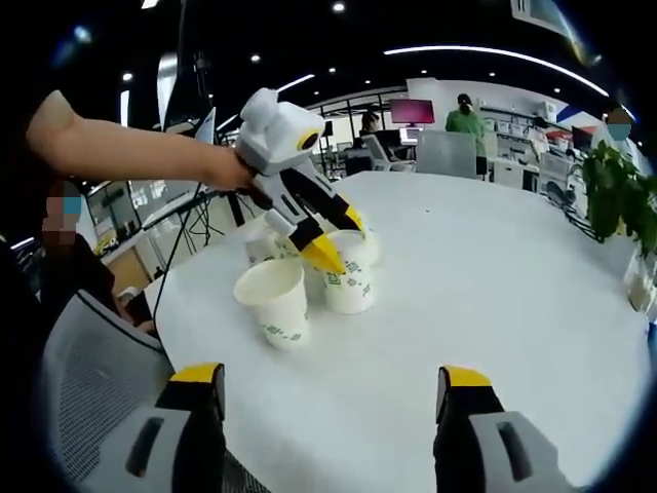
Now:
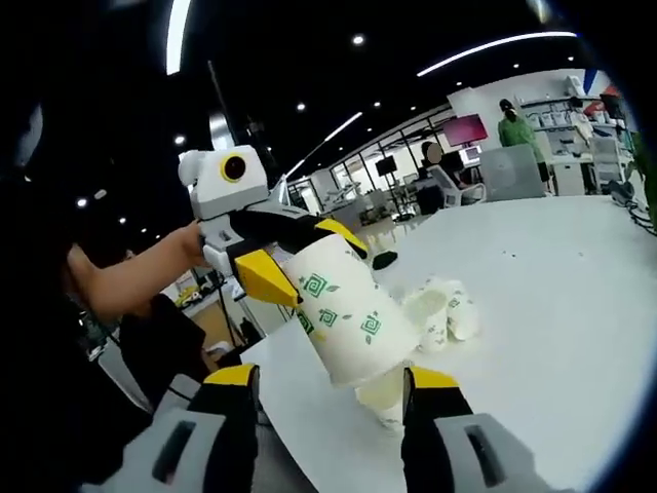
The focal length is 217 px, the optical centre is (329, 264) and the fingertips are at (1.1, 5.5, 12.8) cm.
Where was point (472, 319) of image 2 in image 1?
[376, 253]
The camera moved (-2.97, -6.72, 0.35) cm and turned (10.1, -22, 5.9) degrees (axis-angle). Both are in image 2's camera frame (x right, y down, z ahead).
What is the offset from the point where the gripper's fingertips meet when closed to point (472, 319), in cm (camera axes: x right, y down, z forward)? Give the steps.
Same point in image 1: (376, 253)
Lens distortion: too large to triangulate
Depth by eye ≈ 27.3 cm
Right of the camera ≈ 22.1 cm
Down from the camera ≈ 8.6 cm
From the fingertips = (right, down, depth) − fingertips = (22.1, 8.6, 27.3) − (1.1, 5.5, 12.8) = (21.0, 3.1, 14.5) cm
Would closing now pinch that exact spot? no
